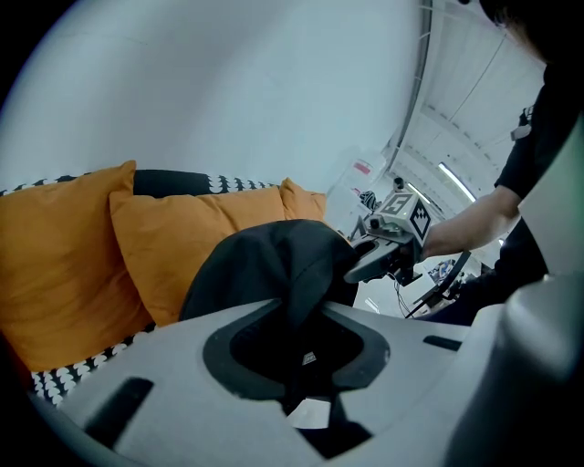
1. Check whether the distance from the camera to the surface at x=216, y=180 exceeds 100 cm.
Nope
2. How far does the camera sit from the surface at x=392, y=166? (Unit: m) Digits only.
4.293
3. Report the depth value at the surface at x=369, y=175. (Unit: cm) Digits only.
117.1
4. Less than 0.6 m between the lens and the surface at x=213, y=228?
Yep
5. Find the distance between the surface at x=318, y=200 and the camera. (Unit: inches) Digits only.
32.9
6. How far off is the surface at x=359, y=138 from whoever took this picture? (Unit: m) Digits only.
1.028
